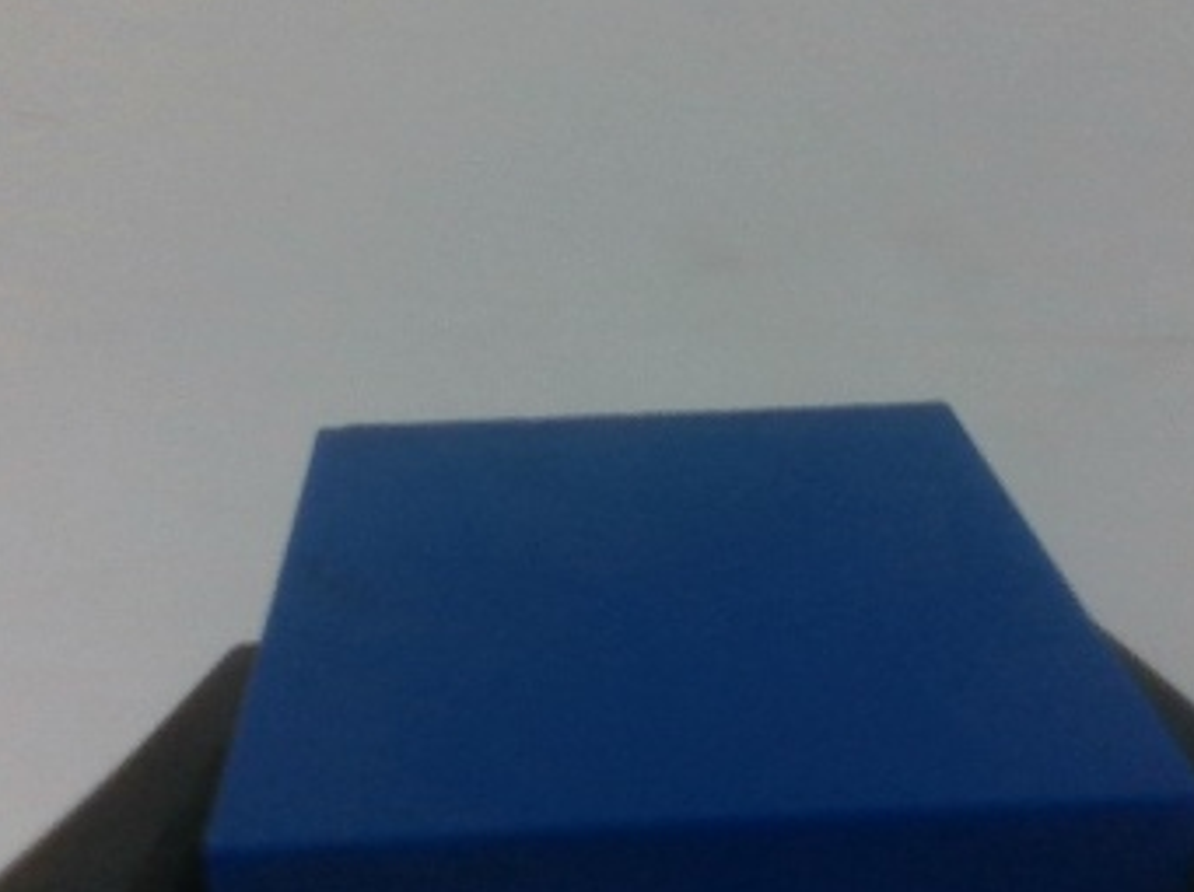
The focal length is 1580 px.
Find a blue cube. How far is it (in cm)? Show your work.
Position in the image: (702, 729)
Edges: (246, 697), (1139, 697)
Size in the image = 1139 − 246 = 893 px
Physical size ≈ 5.8 cm
Distance from the camera = focal length × physical size / size in the image = 1580 × 5.8 / 893 = 10.3 cm
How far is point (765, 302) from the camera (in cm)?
26.1
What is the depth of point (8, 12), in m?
0.237
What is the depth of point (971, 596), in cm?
11.6
